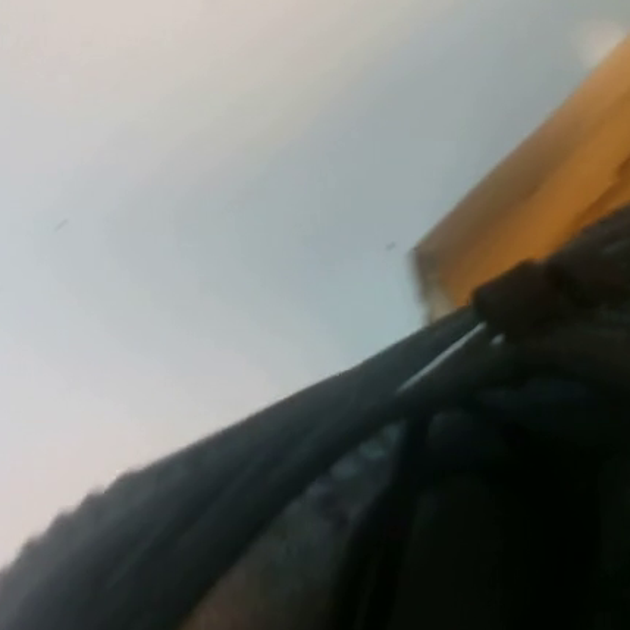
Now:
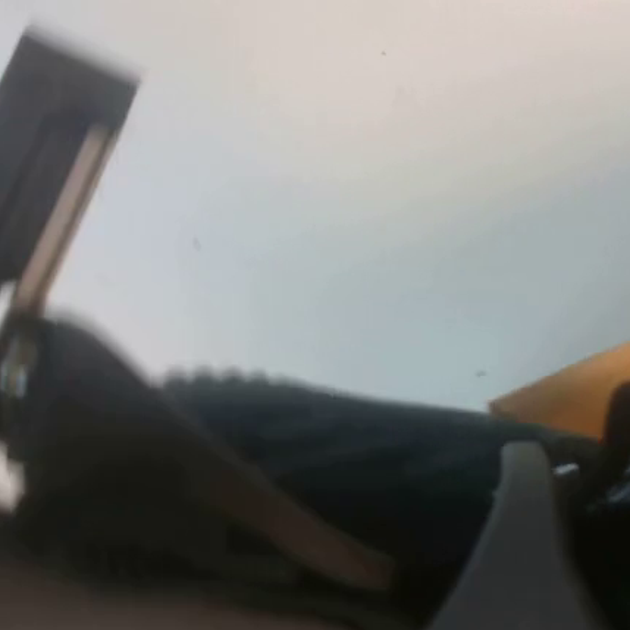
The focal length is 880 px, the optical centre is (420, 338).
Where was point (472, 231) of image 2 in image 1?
[324, 119]
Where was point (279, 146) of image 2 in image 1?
[99, 105]
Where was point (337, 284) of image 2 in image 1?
[214, 219]
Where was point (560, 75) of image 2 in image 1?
out of view
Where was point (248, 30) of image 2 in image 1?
[18, 0]
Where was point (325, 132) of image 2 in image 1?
[139, 75]
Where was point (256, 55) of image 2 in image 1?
[36, 22]
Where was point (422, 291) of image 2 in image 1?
[299, 195]
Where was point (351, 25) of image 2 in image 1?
out of view
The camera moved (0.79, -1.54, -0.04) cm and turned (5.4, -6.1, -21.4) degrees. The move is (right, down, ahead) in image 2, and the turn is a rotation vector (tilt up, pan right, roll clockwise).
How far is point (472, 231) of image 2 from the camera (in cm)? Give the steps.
Match in image 1: (324, 119)
Lens distortion: small
Corrected for the turn = (324, 119) rotated by (-5.4, 6.1, 21.4) degrees = (486, 202)
Disparity in y = 202 − 231 = -29 px
Pixels from centre = 202 − 338 = -136 px
Depth = (focal length × move down − pixels from centre × move ahead) ÷ disparity = (880 × (-1.54) − (-136) × (-0.04)) ÷ (-29) = (-1355.2 − 5.44) ÷ (-29) = -1360.64 ÷ (-29) = 46.9 cm
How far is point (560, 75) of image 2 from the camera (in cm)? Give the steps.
Match in image 1: out of view, so can't triangulate
Depth ≈ 50.8 cm
